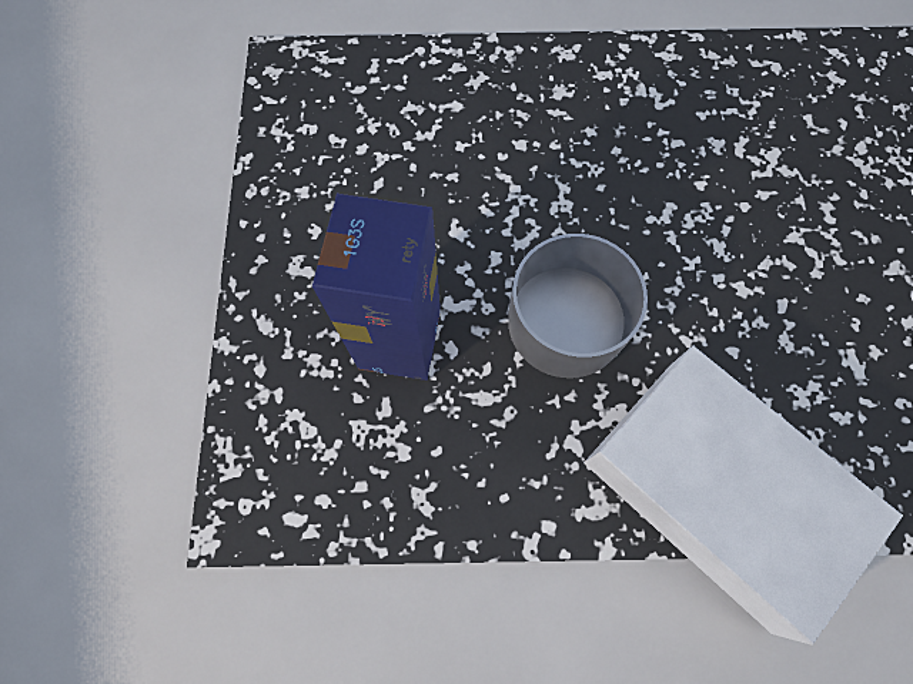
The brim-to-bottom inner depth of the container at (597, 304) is 39 millimeters.
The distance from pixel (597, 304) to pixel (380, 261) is 167 millimeters.
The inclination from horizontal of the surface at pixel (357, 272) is 0 deg.
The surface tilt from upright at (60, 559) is 90 deg.
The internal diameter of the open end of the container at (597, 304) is 69 millimeters.
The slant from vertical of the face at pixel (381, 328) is 0 deg.
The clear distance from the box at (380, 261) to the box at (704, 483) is 101 millimeters.
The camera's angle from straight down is 19 deg.
